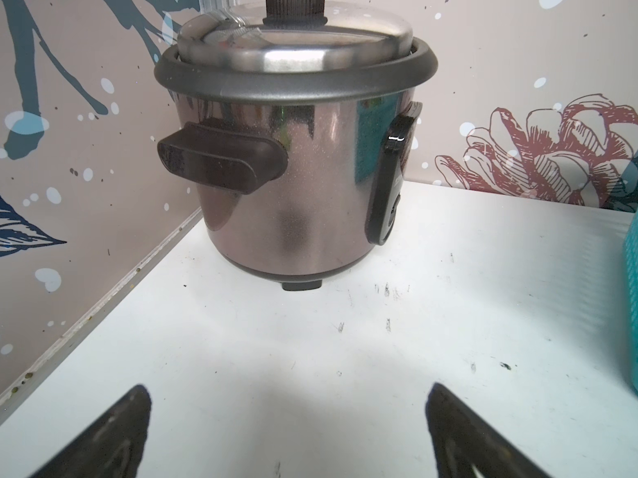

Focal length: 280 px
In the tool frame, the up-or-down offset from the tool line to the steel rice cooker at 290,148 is 5.9 cm up.
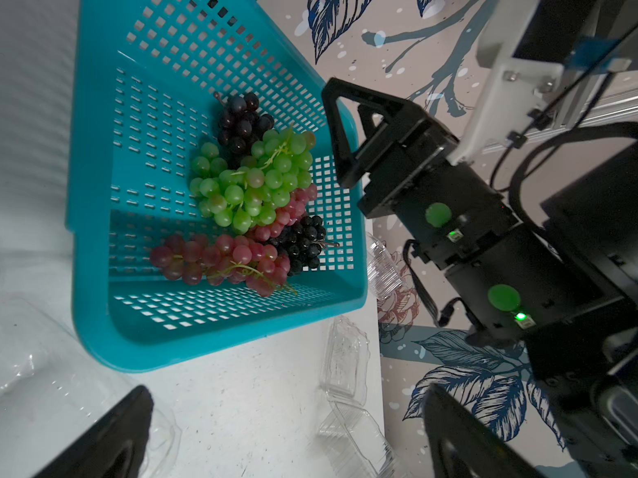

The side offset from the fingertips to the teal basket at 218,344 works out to 4.2 cm to the left.
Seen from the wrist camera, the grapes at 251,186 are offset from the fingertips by 3.4 cm to the left.
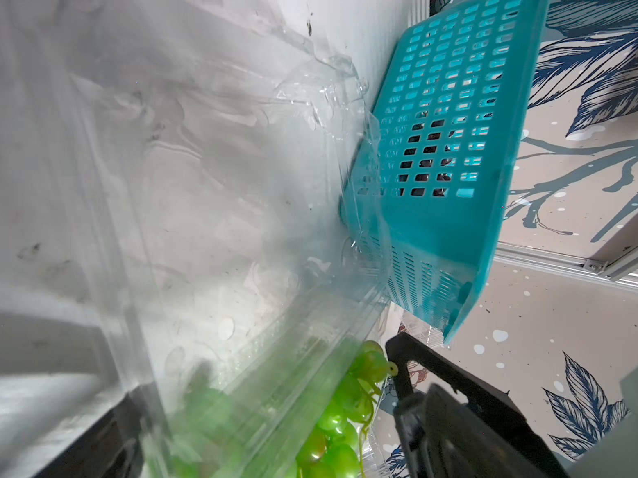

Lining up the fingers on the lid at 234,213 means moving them 2.4 cm to the left and 4.0 cm up.
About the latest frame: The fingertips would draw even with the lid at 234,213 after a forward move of 5.8 cm.
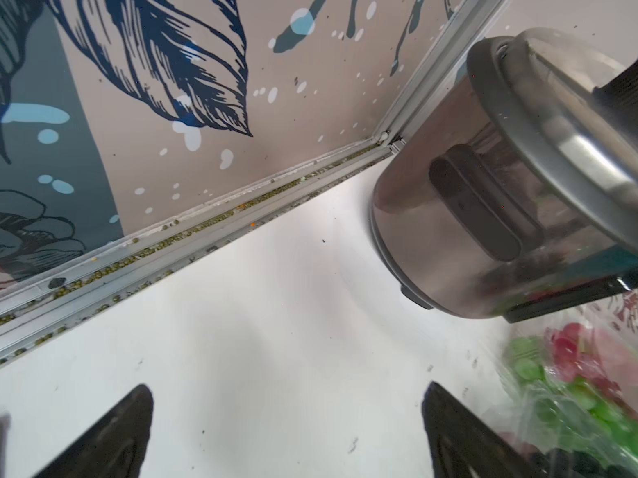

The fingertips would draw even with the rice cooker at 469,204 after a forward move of 10.4 cm.
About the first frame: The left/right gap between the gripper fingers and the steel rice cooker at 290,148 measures 0.3 cm to the right.
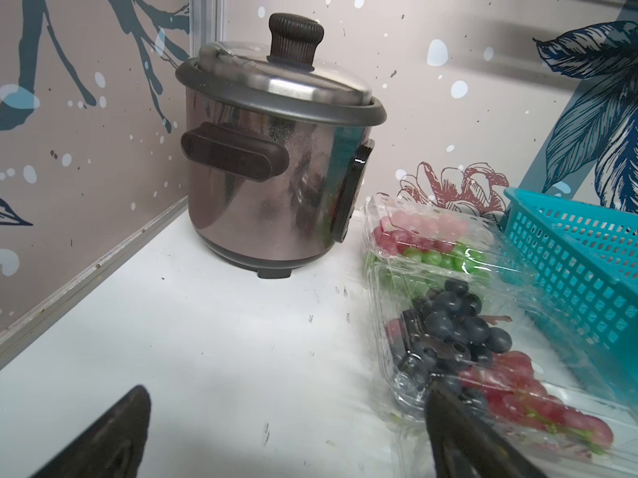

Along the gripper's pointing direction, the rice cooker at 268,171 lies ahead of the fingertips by 13.7 cm.
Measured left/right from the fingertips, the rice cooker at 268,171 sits 1.2 cm to the left.
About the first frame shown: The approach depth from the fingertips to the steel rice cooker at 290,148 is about 10.9 cm.
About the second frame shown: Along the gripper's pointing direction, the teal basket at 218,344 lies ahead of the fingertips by 6.3 cm.
